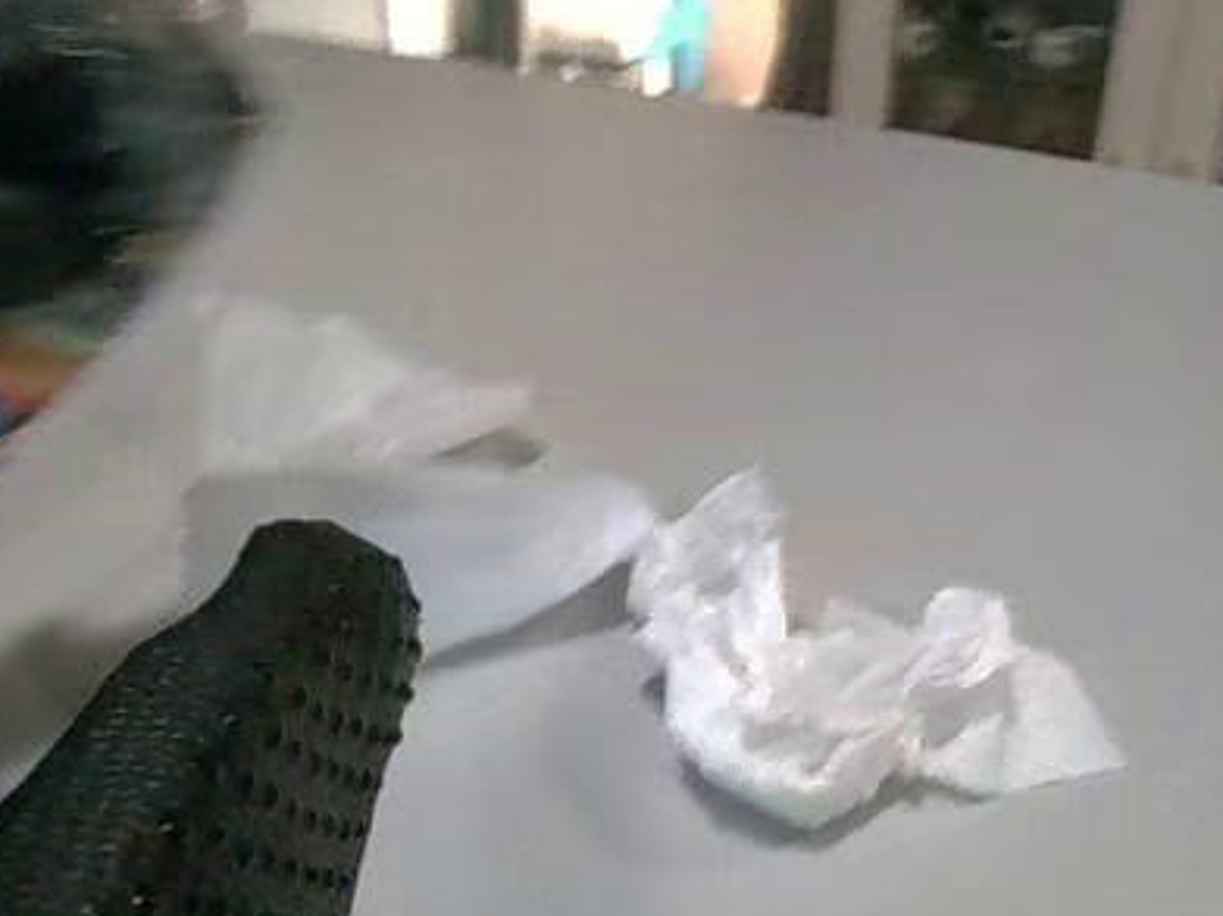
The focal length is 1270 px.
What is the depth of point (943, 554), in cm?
29.1
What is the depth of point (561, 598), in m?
0.270
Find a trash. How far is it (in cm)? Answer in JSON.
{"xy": [855, 704], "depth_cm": 22.1}
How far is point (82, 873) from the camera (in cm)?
6.1
